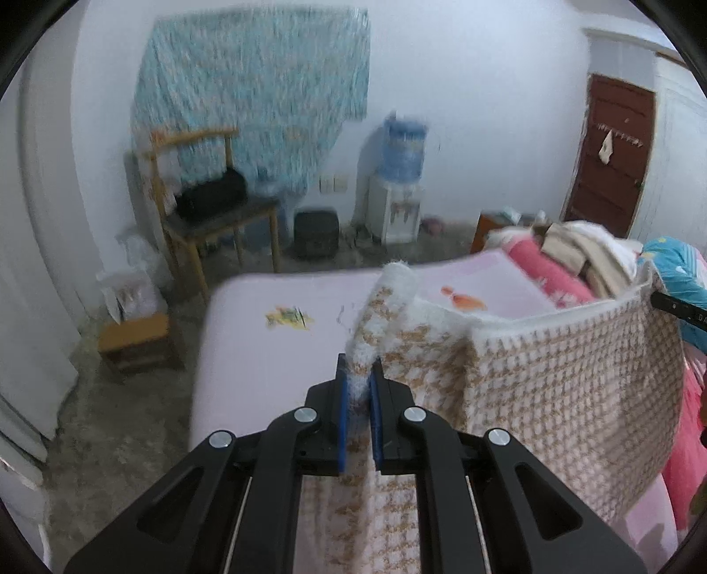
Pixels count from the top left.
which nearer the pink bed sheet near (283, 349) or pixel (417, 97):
pink bed sheet near (283, 349)
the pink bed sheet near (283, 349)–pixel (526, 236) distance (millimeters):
621
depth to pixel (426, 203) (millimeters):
1721
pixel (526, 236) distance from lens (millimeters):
575
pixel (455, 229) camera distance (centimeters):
192.8
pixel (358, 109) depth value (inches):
50.0
